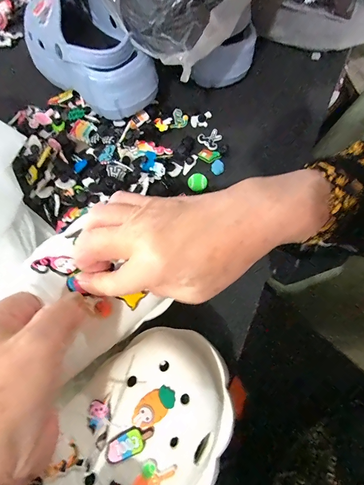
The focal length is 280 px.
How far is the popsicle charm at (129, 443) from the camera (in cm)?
18.3
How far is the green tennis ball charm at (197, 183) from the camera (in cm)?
35.7
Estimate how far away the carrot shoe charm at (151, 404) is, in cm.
19.0
